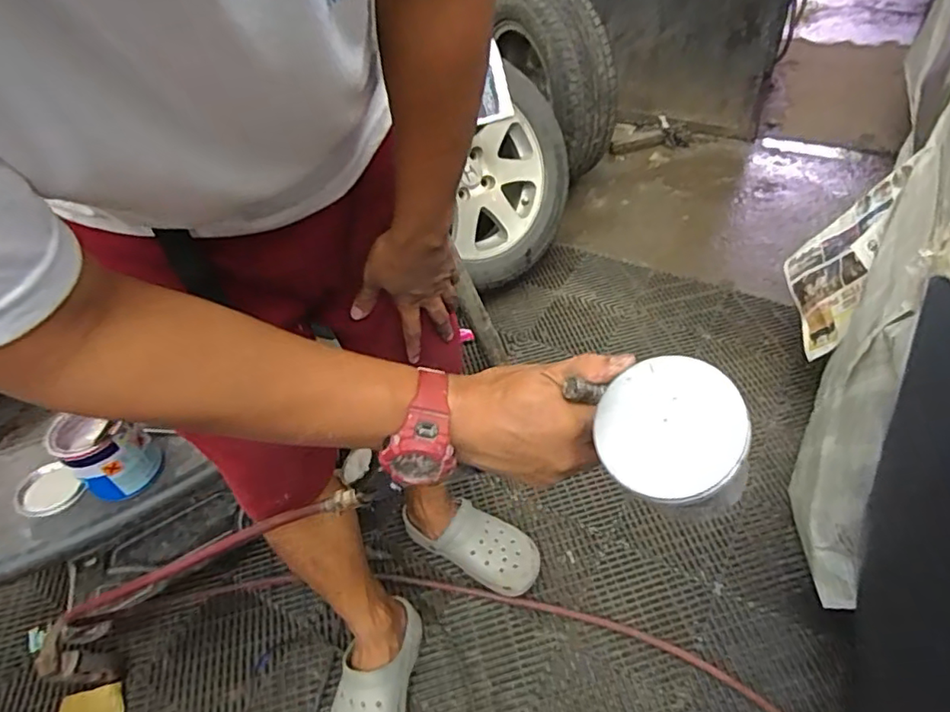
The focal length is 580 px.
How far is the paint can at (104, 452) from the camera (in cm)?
86.4
